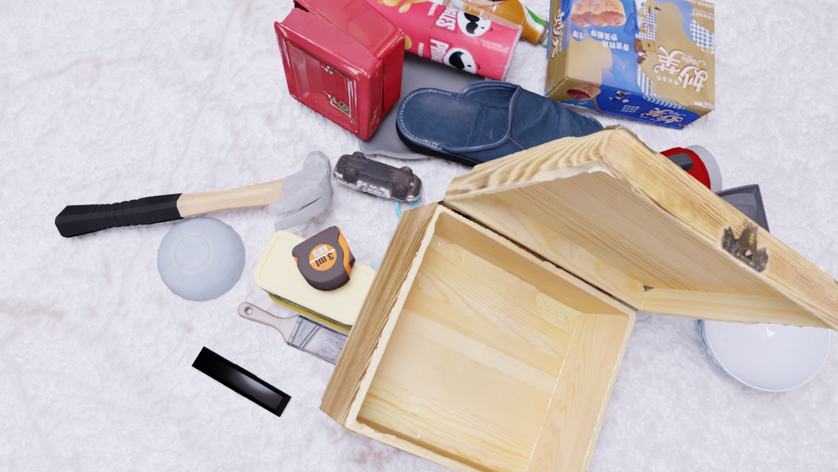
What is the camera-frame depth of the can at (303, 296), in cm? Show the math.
Edge pixels: (260, 257), (364, 301)
Real size parallel to the image plane ~ 12.9 cm
Size in pixels = sqrt((364 - 260)**2 + (301 - 257)**2) = 113 px
Focal length ~ 600 px
Depth = focal length * real size / size in pixels = 600 * 12.9 / 113 = 68.5 cm
